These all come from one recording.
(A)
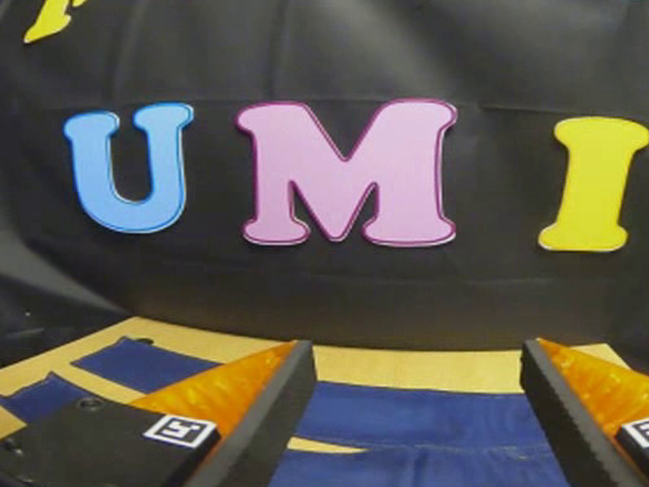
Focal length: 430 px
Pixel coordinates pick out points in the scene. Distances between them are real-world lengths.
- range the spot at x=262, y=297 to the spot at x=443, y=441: 46.1 cm
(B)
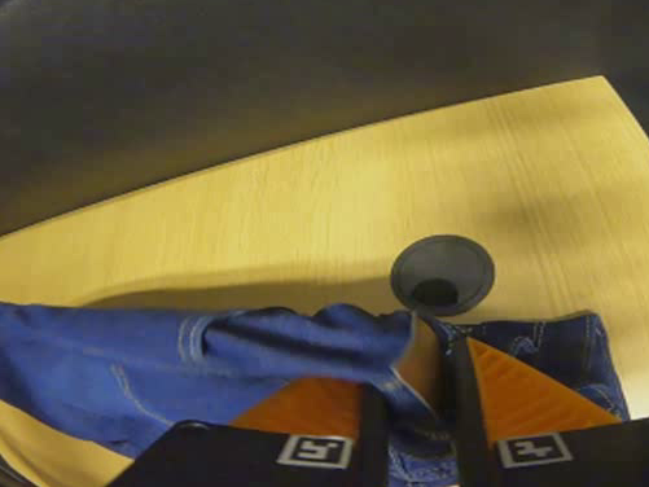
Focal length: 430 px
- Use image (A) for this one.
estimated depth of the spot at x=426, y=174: 67.2 cm
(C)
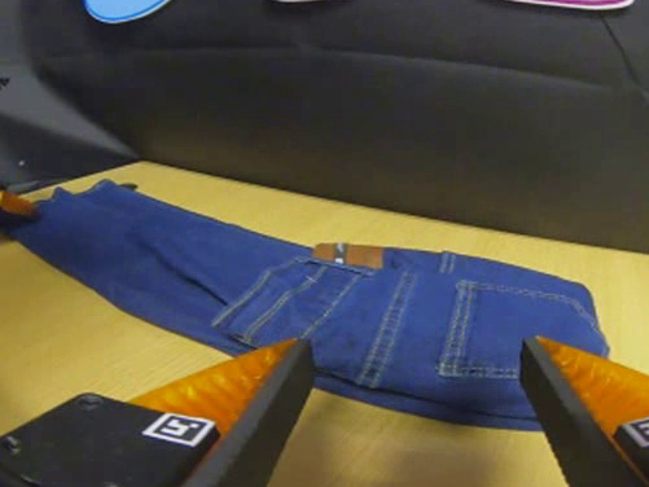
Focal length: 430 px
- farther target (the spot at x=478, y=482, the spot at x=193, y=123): the spot at x=193, y=123
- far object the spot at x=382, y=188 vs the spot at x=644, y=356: the spot at x=382, y=188
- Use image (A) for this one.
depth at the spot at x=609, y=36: 51.0 cm
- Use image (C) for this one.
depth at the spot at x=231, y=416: 10.4 cm
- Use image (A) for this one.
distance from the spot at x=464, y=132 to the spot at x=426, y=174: 10.3 cm
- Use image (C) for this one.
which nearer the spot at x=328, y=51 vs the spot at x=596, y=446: the spot at x=596, y=446
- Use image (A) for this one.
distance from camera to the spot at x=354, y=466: 55.2 cm
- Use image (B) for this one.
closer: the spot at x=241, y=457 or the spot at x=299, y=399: the spot at x=241, y=457
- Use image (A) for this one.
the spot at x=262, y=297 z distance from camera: 83.4 cm
